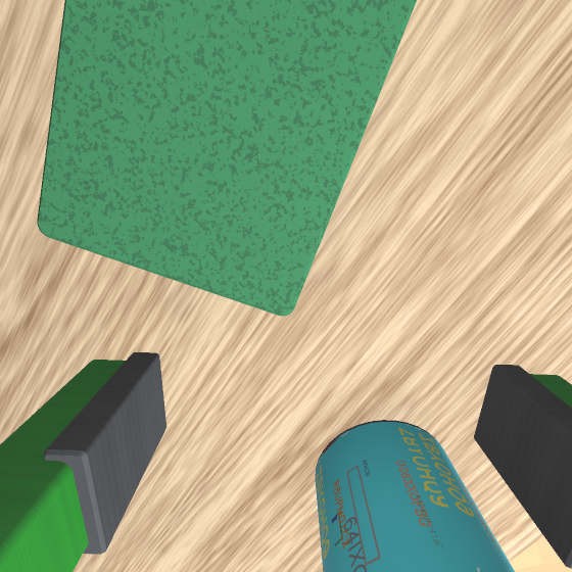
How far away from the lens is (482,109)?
94 mm

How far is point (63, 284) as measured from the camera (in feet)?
0.366

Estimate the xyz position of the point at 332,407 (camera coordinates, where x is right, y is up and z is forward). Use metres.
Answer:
(0.018, -0.047, 0.125)

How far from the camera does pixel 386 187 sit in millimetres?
101

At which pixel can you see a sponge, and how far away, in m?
(211, 134), 0.070 m

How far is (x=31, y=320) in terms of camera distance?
0.116m

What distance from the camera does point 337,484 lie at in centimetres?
10.7

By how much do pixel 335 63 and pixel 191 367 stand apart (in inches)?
4.10

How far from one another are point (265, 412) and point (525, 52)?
0.142 metres

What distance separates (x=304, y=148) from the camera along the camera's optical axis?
0.071 meters

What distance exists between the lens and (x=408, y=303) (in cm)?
11.2

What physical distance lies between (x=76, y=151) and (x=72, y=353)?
80 millimetres

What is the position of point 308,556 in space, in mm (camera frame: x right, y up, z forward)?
(11, -126, 150)

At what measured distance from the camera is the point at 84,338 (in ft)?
0.386

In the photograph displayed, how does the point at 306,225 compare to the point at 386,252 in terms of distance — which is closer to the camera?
the point at 306,225

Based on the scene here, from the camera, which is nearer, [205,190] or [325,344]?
[205,190]

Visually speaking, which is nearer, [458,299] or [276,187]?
[276,187]
